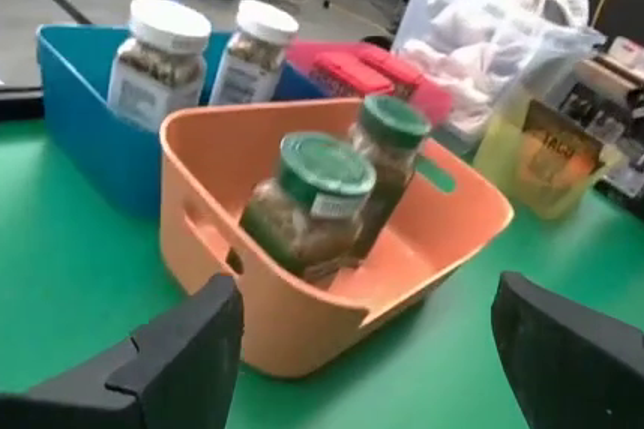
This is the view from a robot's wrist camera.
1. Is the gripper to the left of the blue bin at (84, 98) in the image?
nope
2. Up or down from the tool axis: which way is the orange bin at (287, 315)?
down
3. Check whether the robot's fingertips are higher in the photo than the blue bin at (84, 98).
nope
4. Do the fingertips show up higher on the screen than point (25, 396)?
yep
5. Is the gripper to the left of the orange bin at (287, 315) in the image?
nope
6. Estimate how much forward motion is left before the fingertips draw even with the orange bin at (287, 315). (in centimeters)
about 7.6 cm
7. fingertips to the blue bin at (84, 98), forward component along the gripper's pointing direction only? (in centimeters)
about 18.1 cm
